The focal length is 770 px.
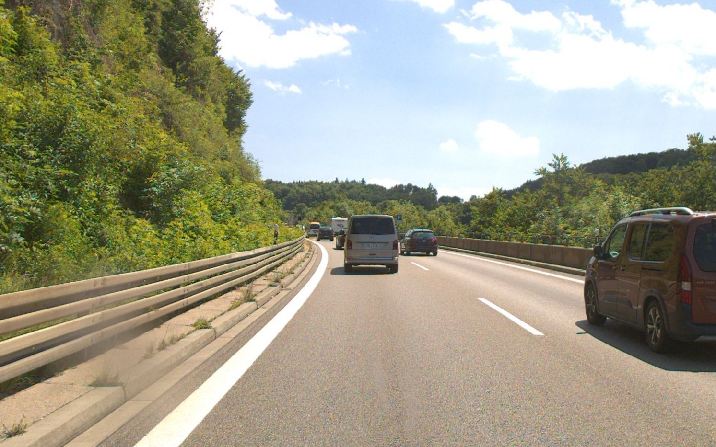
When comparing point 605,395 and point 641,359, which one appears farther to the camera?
point 641,359

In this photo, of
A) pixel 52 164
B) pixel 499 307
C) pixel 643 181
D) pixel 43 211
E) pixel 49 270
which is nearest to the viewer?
pixel 49 270

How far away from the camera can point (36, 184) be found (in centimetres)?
1144

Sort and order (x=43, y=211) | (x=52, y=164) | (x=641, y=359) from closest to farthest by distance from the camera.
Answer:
(x=641, y=359)
(x=43, y=211)
(x=52, y=164)

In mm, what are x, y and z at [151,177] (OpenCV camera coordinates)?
(-4707, -1001, 17994)

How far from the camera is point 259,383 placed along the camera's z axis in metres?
7.75

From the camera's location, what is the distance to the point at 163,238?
1471 centimetres

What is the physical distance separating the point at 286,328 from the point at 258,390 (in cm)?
447

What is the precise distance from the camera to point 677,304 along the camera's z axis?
9.22 metres

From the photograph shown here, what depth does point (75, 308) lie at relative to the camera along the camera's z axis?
7490 millimetres

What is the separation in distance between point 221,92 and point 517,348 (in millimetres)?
65789

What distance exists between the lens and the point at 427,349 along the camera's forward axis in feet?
32.2

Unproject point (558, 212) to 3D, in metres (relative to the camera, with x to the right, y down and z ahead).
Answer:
(13.95, -0.76, 53.23)

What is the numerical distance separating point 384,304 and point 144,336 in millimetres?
6504

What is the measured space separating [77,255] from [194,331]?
2103mm

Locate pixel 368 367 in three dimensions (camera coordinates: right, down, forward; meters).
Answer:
(0.12, 1.53, 8.66)

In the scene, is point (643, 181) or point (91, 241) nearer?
point (91, 241)

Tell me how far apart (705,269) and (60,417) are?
269 inches

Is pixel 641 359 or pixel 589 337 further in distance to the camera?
pixel 589 337

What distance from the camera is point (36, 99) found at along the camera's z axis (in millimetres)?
12471

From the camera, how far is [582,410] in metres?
6.56

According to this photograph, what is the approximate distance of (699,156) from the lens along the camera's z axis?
42971 mm

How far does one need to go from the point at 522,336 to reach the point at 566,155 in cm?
5249
